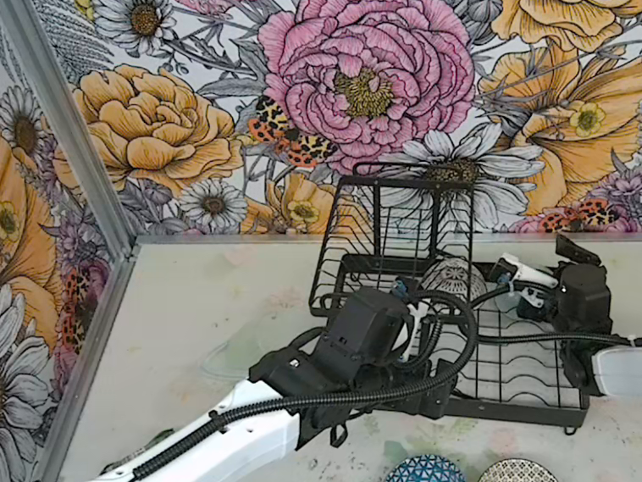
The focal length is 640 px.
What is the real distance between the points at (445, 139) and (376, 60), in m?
0.182
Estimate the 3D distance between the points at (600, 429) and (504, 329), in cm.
22.2
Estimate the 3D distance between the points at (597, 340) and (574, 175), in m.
0.429
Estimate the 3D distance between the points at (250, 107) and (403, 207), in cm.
32.7
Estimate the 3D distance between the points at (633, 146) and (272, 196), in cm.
65.9
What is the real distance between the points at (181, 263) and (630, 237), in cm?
87.2
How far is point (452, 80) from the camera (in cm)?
102.6
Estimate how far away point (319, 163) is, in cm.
114.7
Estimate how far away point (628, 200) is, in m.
1.225
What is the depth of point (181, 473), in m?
0.481
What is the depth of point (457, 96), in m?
1.051
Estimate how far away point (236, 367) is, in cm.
105.8
